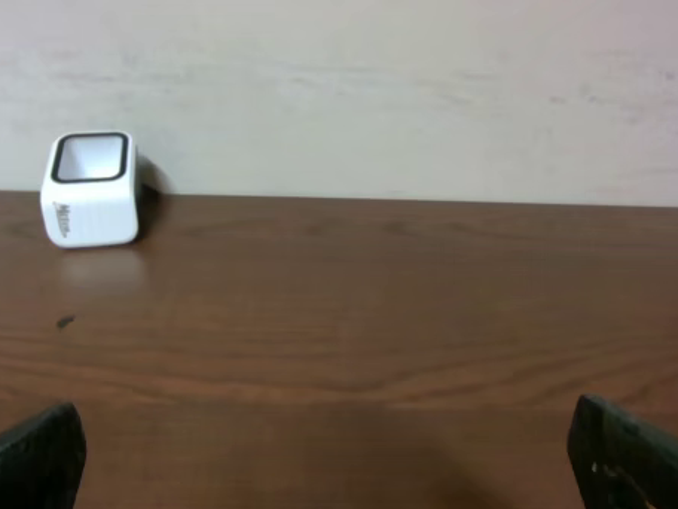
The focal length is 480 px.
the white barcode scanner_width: 3.6in
